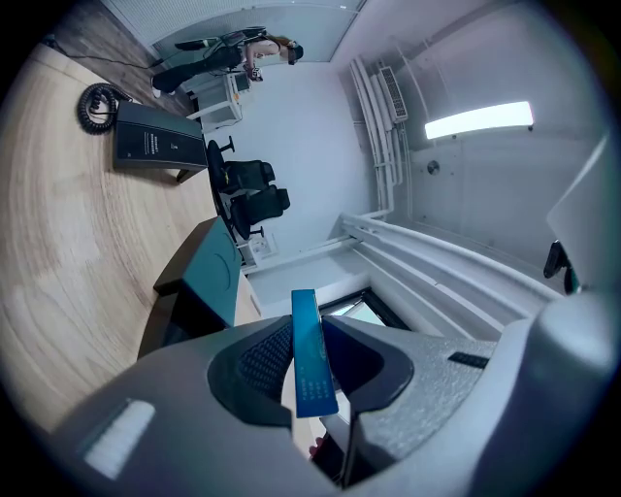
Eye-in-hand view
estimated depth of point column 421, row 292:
118 cm
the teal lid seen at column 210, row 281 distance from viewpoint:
23 cm
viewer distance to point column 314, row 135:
208 cm
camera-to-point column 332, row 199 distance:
251 cm
